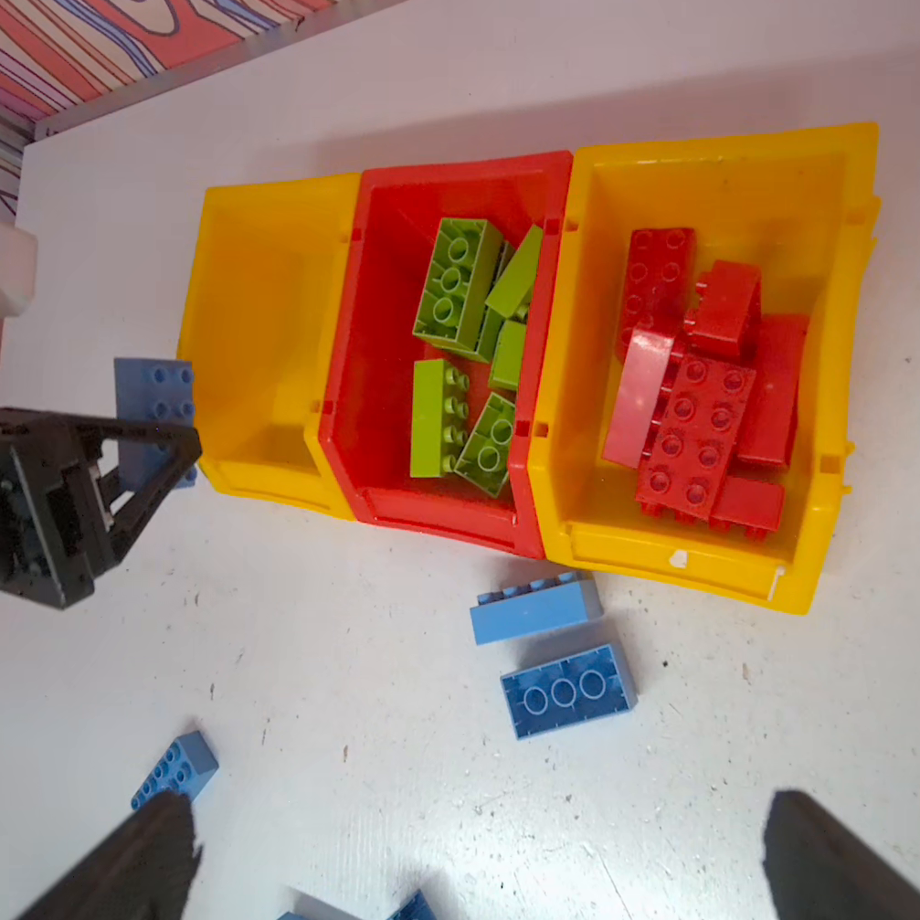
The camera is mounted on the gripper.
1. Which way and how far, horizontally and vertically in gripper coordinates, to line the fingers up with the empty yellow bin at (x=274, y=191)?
11.3 cm to the left; 6.4 cm up
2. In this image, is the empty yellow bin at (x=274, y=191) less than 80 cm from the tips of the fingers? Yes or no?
yes
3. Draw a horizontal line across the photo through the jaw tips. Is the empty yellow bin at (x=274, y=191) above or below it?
above
